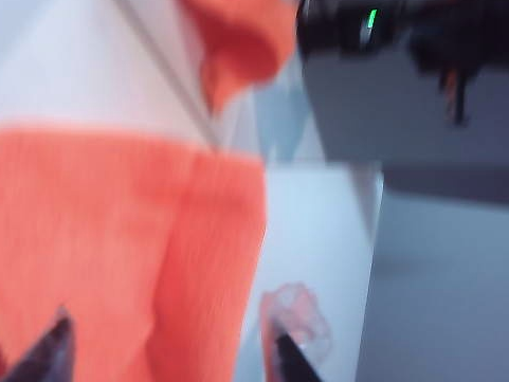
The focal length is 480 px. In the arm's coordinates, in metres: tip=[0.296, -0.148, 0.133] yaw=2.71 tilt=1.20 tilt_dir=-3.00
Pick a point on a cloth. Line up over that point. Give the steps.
Cloth: at (132, 232)
Spot straight below the gripper: left of the picture
Error right in the picture ≈ 0.127 m
Error up in the picture ≈ -0.003 m
Picture right, in the arm's axes = (cos(yaw), sin(yaw)) = (cos(2.71), sin(2.71)) = (-0.908, 0.418)
Picture up, in the arm's axes = (-sin(yaw), cos(yaw)) = (-0.418, -0.908)
Move = error right × picture right + error up × picture up = 0.127 × (-0.908, 0.418) + (-0.003) × (-0.418, -0.908) = (-0.114, 0.056) m
Goal = tip + move = (0.296, -0.148) + (-0.114, 0.056) = (0.182, -0.092) m
Length of the move = √((-0.114)² + 0.056²) = 0.127 m
Lined up already (within 0.02 m)? 0.127 ≥ 0.02, so no
